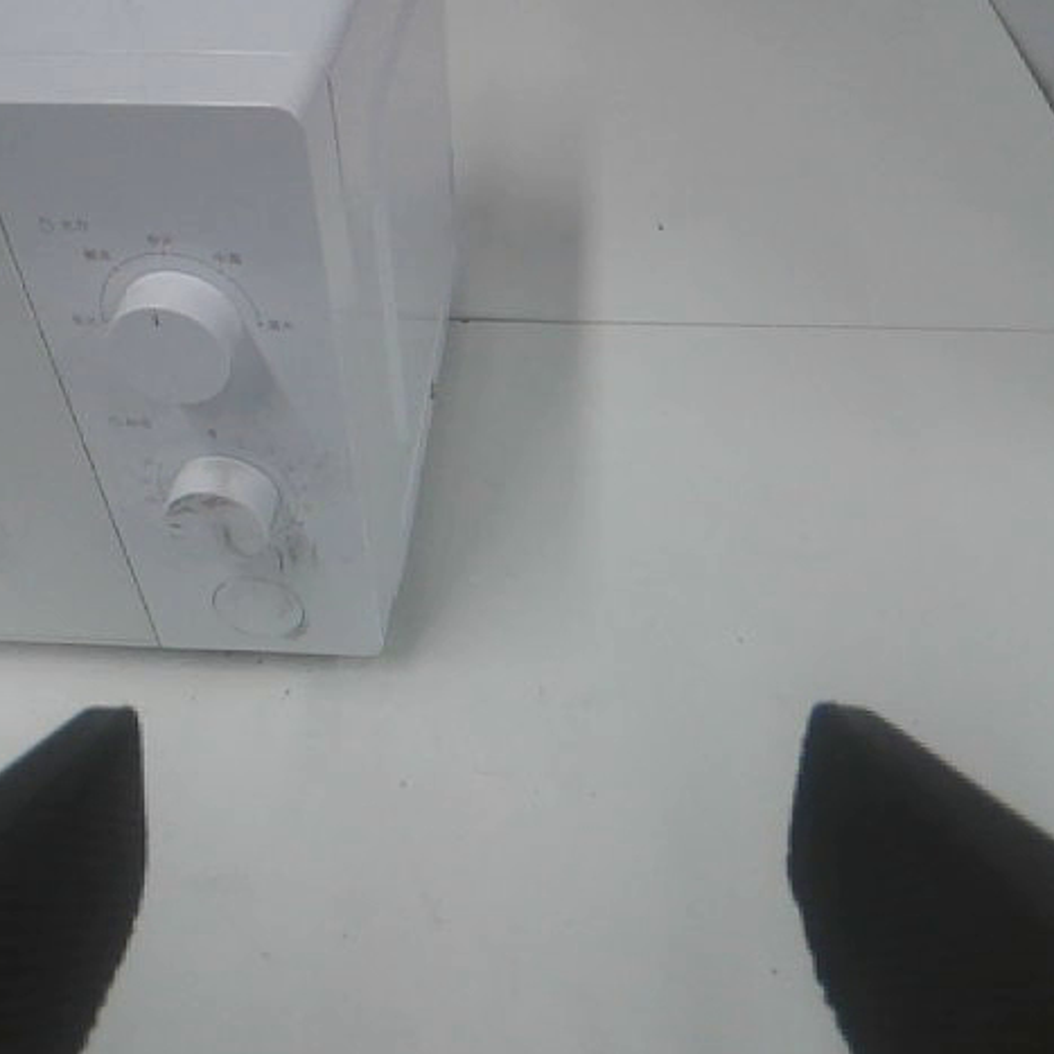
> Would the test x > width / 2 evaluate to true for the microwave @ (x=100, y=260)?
No.
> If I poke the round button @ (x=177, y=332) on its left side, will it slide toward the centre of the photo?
Yes.
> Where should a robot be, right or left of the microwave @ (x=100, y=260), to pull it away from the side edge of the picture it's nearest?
Right.
